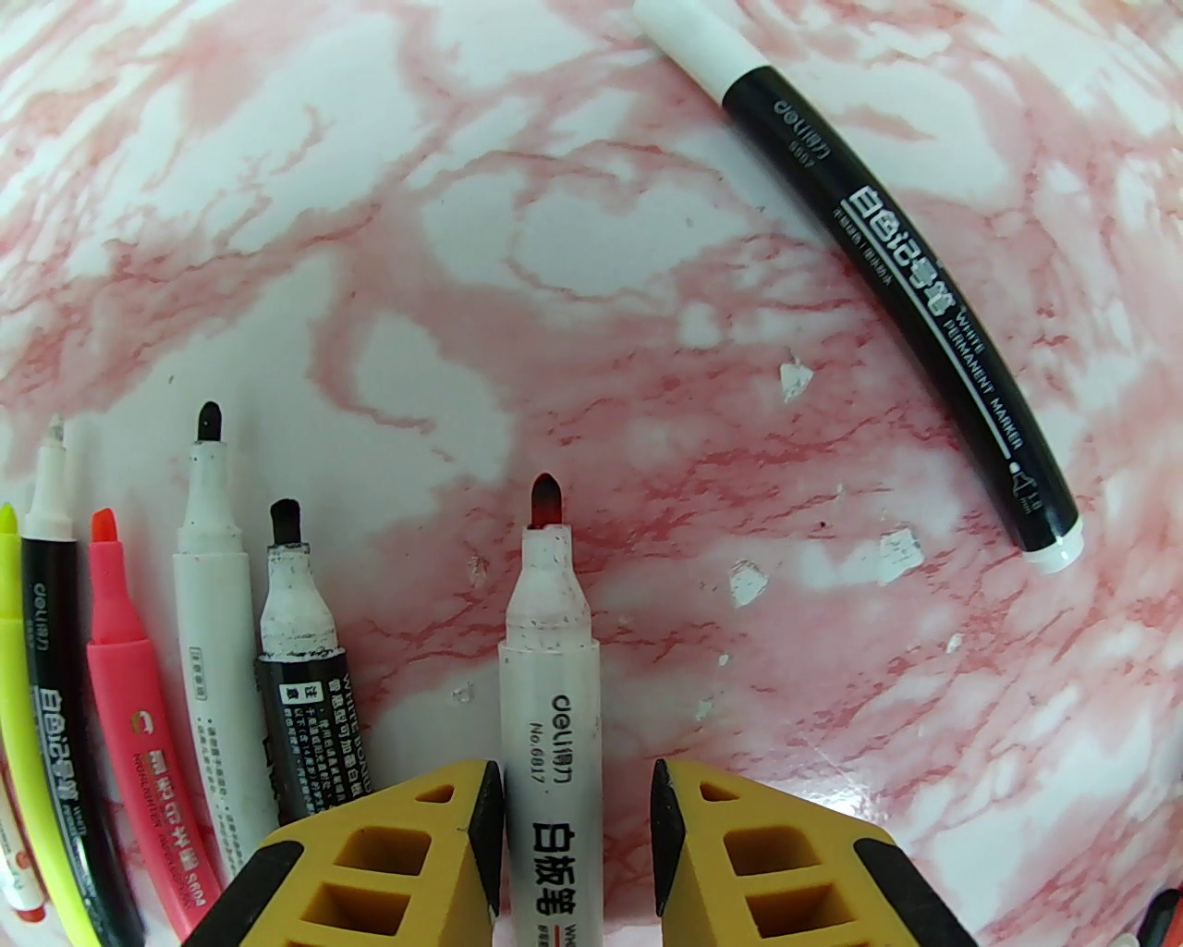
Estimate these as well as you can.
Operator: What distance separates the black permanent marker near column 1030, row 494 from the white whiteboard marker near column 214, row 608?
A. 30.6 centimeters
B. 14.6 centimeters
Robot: B.
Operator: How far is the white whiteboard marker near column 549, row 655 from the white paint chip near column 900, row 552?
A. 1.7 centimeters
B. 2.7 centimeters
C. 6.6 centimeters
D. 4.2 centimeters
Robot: C.
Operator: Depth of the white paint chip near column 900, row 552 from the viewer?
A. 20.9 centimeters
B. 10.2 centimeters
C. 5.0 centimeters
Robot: B.
